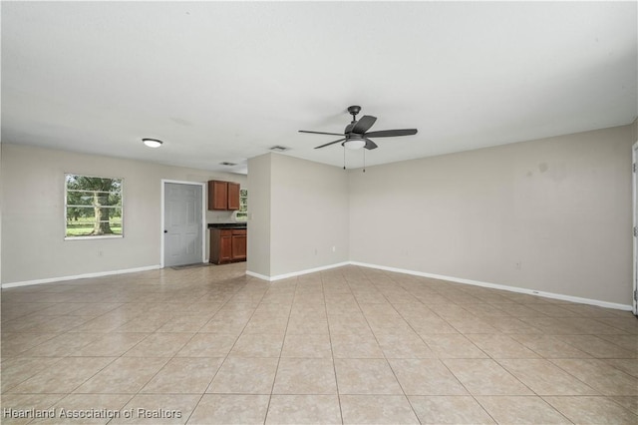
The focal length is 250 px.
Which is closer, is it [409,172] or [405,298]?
[405,298]

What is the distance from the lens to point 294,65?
7.00ft

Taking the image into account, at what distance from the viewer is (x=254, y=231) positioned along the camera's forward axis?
5328mm

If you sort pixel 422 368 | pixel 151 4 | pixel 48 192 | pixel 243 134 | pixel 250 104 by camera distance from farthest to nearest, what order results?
1. pixel 48 192
2. pixel 243 134
3. pixel 250 104
4. pixel 422 368
5. pixel 151 4

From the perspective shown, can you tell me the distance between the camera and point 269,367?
2166mm

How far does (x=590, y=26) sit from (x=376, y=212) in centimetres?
474

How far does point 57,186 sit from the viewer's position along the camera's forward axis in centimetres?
496

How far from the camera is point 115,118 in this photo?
3.32 meters

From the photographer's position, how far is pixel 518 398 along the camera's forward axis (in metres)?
1.80

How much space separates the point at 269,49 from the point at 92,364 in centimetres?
303

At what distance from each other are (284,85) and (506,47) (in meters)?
1.84

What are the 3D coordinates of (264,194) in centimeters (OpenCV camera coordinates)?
(-110, -37, 511)

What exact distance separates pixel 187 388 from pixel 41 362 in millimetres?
1473

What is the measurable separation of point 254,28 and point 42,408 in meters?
2.92

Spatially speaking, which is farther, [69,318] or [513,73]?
[69,318]

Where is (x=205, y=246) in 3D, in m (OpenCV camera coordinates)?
(-3.16, 0.96, 7.07)

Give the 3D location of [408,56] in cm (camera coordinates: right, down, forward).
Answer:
(71, -125, 202)

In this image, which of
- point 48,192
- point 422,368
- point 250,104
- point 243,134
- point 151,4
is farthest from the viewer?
point 48,192

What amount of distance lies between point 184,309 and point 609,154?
644cm

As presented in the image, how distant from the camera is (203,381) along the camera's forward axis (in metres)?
1.98

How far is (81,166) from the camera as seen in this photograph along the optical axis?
520 cm

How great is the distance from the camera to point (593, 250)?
3.75 metres

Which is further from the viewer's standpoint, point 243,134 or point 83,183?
point 83,183
